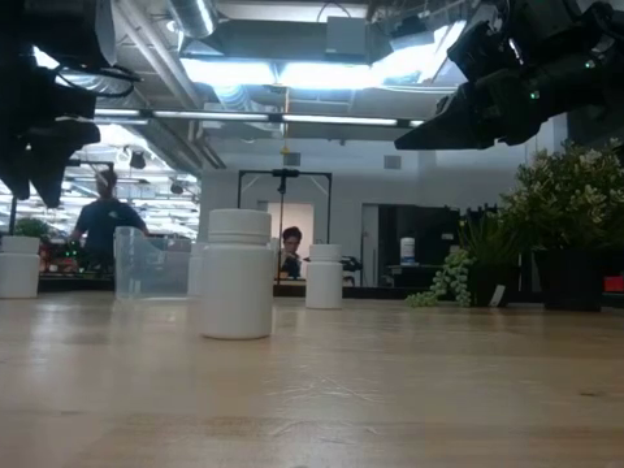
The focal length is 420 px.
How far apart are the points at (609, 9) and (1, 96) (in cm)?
58.7
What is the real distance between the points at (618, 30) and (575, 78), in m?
0.05
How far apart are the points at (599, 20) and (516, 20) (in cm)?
7.5
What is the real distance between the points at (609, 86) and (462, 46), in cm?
14.8
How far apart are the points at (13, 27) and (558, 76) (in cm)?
52.2
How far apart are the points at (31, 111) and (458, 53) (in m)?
0.44
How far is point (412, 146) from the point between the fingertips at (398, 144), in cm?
1.6
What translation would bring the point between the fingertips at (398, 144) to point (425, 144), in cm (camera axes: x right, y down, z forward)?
2.6, 0.3, -1.2
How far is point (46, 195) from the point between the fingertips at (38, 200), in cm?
3.7
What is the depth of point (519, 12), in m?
0.44
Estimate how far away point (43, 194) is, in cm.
45.6
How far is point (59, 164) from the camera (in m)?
0.46
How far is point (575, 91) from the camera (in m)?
0.41
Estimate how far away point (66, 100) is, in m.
0.46
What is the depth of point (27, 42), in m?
0.42
